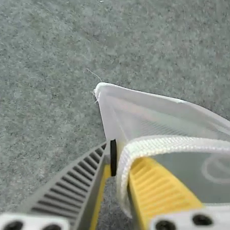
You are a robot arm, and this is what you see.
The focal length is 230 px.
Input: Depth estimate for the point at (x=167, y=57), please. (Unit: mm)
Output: 323 millimetres
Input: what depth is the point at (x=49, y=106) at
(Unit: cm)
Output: 29.3 centimetres
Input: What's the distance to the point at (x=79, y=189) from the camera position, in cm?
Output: 9.6 centimetres
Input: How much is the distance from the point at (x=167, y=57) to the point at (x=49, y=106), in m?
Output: 0.173 metres
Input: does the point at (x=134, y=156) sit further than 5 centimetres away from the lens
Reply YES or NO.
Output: YES
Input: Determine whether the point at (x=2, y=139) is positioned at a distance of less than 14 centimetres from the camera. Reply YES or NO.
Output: NO
